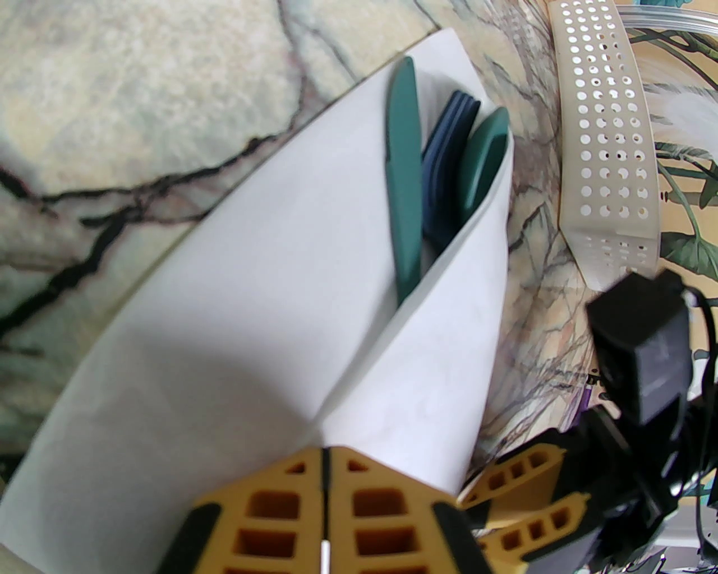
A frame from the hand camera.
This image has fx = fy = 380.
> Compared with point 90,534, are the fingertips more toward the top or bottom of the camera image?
The fingertips are nearer the top of the camera image than point 90,534.
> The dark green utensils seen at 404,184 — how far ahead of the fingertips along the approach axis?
3.7 cm from the fingertips.
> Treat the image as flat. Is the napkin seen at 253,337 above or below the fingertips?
In the image, the napkin seen at 253,337 is above the fingertips.
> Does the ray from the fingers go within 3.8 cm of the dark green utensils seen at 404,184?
No.
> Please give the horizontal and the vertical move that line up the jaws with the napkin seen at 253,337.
Move the gripper 1.0 cm to the left and 3.6 cm up.
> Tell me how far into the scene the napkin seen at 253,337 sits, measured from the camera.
It's about 7.7 cm away.
